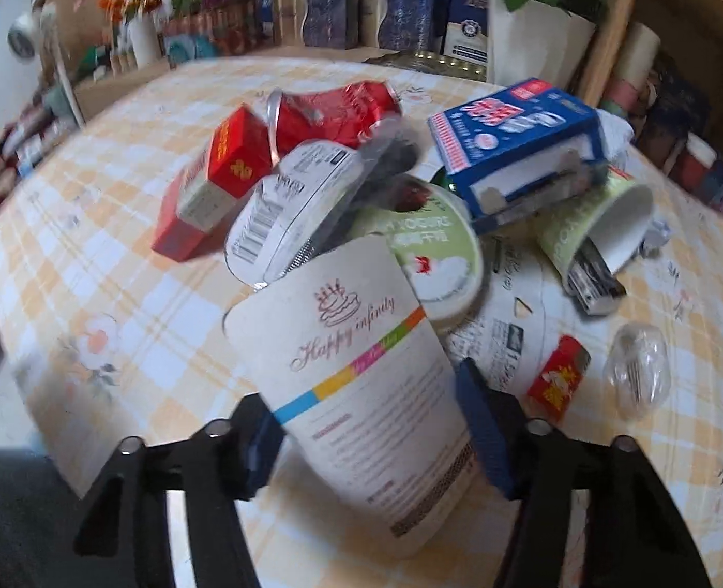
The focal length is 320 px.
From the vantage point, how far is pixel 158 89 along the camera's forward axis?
0.389 metres

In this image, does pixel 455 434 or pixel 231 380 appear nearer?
pixel 455 434

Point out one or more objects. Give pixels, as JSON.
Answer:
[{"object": "heaped trash", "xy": [378, 163]}]

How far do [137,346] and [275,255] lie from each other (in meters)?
0.101

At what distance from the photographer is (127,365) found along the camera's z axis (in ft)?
0.458

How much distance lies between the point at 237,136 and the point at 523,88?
162 mm

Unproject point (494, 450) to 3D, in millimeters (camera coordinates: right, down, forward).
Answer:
(34, 41, 71)

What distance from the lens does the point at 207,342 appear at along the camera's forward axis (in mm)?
150

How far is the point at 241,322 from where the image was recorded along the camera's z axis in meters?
0.090

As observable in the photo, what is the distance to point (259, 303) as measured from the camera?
0.092 m

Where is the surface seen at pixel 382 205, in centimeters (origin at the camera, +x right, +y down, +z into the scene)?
(0.9, -4.0, 14.1)

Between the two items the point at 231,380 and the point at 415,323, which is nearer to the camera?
the point at 415,323

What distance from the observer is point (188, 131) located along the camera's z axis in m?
0.277

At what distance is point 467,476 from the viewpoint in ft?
0.376

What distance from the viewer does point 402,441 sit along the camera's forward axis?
0.101m

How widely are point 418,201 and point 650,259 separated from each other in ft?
0.759

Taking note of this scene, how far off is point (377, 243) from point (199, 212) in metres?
0.104

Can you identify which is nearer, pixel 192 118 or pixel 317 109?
pixel 317 109
